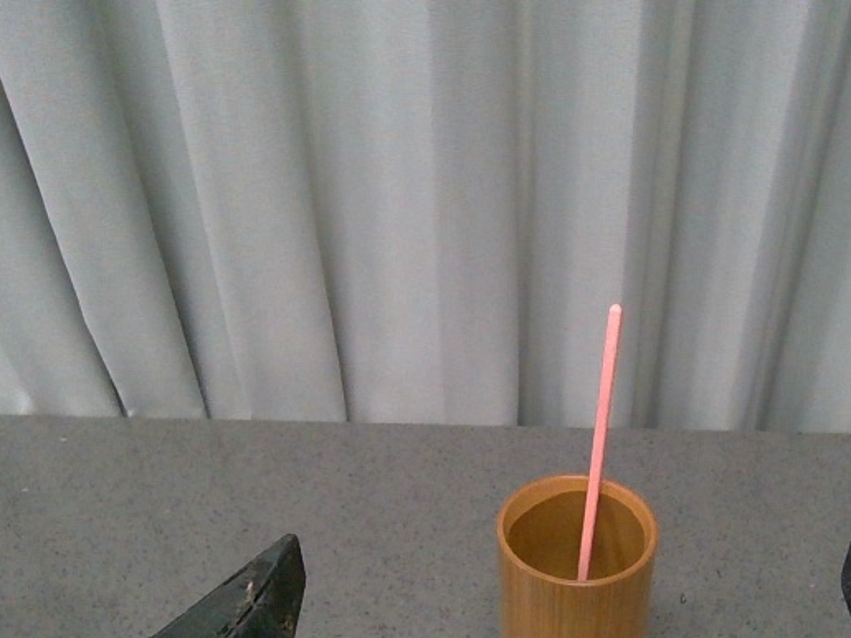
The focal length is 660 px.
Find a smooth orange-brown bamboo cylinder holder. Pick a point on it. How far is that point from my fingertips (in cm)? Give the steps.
Where the fingertips would meet: pixel (557, 552), depth ~ 10.0 cm
Smooth orange-brown bamboo cylinder holder: pixel (574, 637), depth ~ 31.7 cm
Forward = object depth - fingertip depth = 31.7 - 10.0 = 21.7 cm
Right of the fingertips ~ 2.5 cm
Down from the fingertips ~ 9.0 cm
Distance = sqrt(forward**2 + right**2 + down**2) = sqrt(21.7**2 + 2.5**2 + 9.0**2) = 23.6 cm
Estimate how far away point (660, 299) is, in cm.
63.0
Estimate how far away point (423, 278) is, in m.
0.57
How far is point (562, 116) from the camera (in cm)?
52.8
